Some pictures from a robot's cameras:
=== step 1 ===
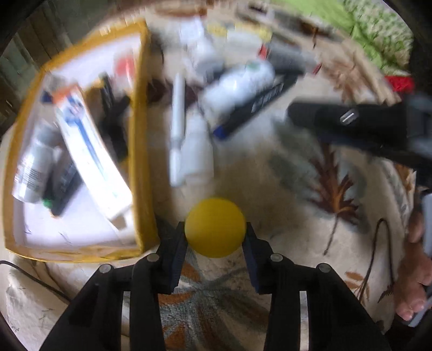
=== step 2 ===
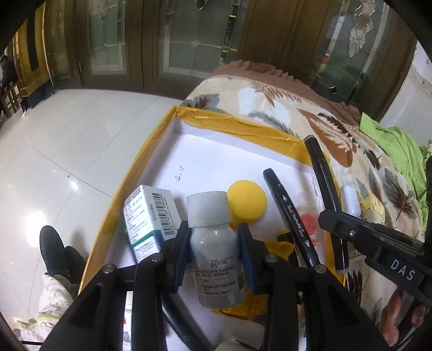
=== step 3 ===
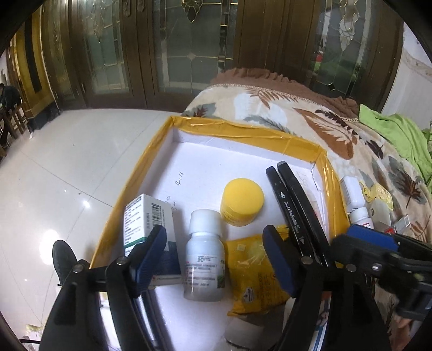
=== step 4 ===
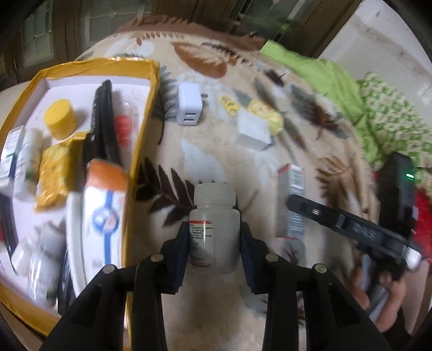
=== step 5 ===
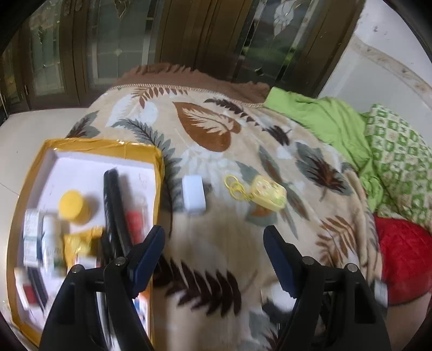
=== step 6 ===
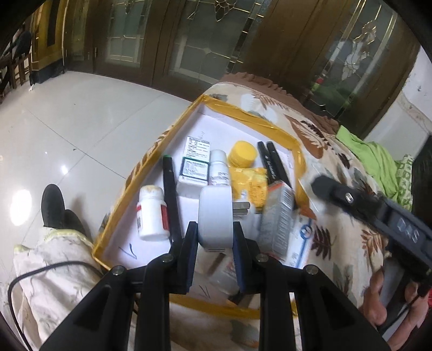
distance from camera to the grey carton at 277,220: 174 millimeters
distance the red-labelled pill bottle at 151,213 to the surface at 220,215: 81 millimeters
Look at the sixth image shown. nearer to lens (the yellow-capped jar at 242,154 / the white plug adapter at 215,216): the white plug adapter
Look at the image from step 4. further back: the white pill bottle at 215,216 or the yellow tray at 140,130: the yellow tray
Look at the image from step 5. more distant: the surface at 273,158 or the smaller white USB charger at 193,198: the surface at 273,158
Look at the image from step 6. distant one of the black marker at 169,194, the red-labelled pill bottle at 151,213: the black marker
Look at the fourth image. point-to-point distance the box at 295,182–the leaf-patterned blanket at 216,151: 107 millimeters
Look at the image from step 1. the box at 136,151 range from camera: 100 millimeters
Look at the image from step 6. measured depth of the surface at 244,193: 215 millimeters
